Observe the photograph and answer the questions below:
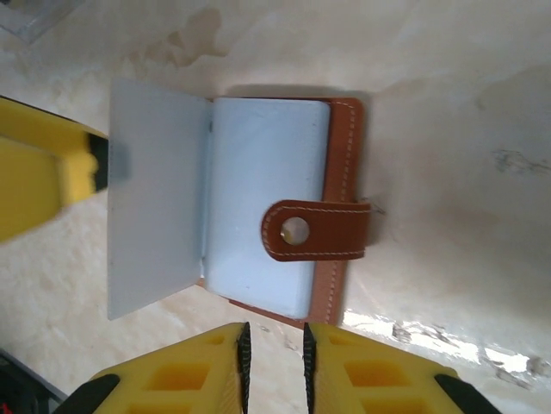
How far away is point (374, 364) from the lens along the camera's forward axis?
0.071 metres

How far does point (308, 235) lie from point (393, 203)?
0.041m

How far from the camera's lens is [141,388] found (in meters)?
0.061

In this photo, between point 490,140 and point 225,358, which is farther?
point 490,140

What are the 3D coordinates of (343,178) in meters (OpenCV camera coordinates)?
(0.027, -0.013, 0.138)

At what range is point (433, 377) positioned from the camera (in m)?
0.062

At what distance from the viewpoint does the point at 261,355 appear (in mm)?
179

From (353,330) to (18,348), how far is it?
36.9 centimetres

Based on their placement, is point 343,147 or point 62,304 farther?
point 62,304

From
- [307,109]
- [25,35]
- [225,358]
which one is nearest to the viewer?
[225,358]

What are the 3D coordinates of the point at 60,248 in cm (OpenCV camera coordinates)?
(-17.9, 3.2, 28.0)

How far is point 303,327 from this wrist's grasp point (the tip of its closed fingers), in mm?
71

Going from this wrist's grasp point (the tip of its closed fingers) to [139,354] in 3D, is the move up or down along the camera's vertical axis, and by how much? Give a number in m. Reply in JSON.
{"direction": "down", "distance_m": 0.065}

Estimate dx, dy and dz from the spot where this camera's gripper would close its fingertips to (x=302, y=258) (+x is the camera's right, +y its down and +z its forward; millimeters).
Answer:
(9, -19, 26)

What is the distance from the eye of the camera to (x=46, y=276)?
297mm

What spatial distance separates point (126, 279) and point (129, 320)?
113mm

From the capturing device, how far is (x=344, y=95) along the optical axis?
142 millimetres

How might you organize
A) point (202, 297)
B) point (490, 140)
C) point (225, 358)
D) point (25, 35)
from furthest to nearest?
1. point (25, 35)
2. point (202, 297)
3. point (490, 140)
4. point (225, 358)

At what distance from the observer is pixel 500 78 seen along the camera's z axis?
113 mm

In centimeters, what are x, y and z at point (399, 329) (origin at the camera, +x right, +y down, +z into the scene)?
(5.1, 4.9, 13.9)

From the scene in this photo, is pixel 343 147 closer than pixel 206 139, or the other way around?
pixel 343 147

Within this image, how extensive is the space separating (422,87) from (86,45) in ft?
0.743

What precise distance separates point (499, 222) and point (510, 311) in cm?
3.2

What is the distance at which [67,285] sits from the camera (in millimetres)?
280

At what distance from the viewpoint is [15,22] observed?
0.275 meters

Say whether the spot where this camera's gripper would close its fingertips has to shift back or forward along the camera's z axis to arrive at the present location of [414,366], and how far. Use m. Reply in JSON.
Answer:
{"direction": "back", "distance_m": 0.027}

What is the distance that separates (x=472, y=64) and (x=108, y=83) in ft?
0.697
